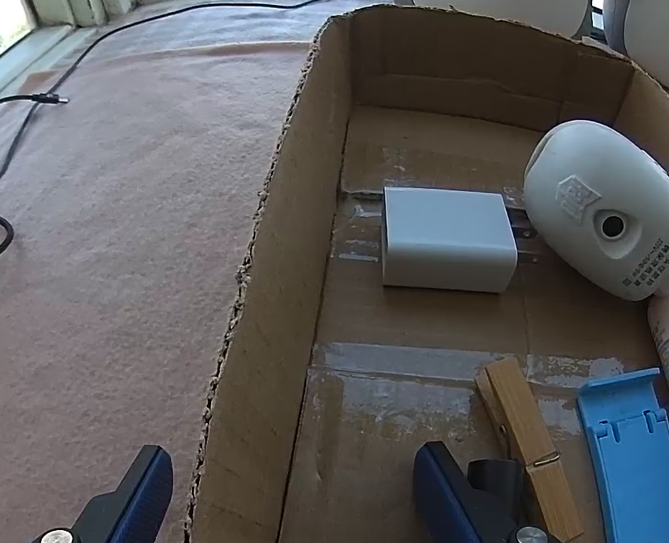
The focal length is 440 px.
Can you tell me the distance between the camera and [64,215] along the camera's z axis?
0.198 m

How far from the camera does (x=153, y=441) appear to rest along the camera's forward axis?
128 mm

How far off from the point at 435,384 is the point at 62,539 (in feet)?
0.375

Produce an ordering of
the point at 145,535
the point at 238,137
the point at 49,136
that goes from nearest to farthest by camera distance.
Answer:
the point at 145,535 → the point at 238,137 → the point at 49,136

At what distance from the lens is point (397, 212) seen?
0.153m

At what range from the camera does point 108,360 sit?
14.7 cm

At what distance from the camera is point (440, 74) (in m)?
0.219

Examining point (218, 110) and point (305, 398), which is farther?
point (218, 110)

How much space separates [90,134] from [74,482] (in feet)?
0.715

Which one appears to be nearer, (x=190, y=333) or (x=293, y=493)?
(x=293, y=493)

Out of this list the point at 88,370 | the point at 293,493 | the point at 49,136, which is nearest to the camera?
the point at 293,493

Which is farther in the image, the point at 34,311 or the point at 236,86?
the point at 236,86

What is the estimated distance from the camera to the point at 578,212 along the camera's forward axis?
13.2 cm

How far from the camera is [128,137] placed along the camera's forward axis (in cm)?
23.7

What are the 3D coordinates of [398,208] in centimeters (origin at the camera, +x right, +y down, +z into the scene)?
(2.3, -2.2, 15.4)

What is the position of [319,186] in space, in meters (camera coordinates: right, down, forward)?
(-0.005, -0.030, 0.153)

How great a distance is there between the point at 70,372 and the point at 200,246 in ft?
0.245

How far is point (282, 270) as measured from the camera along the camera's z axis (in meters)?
0.111

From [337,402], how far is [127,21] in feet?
1.548

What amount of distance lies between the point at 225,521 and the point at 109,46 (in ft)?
1.431

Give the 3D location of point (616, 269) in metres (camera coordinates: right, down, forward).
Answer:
(0.099, -0.004, 0.132)

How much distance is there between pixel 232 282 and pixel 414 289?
0.227 feet

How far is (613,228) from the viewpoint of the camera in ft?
0.428
